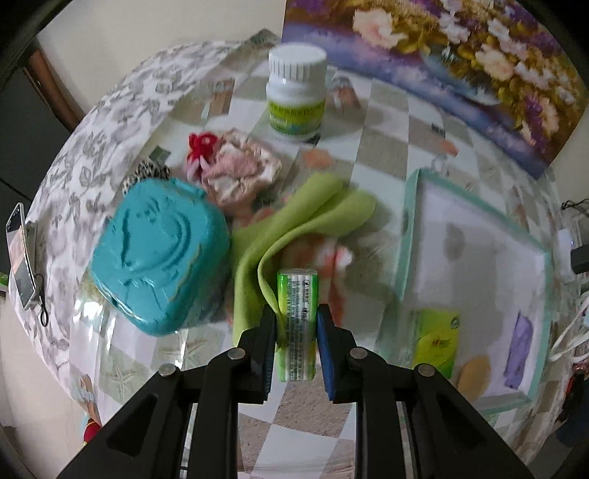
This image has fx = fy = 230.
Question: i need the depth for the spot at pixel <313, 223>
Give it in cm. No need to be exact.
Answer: around 16 cm

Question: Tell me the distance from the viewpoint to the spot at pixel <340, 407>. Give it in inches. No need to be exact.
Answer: around 6 in

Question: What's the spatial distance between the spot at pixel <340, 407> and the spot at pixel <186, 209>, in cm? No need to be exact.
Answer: around 19 cm

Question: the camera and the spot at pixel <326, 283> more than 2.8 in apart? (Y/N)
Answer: Y

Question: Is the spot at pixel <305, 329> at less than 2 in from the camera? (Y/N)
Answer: N

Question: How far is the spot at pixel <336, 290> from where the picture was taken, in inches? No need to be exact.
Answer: around 7 in

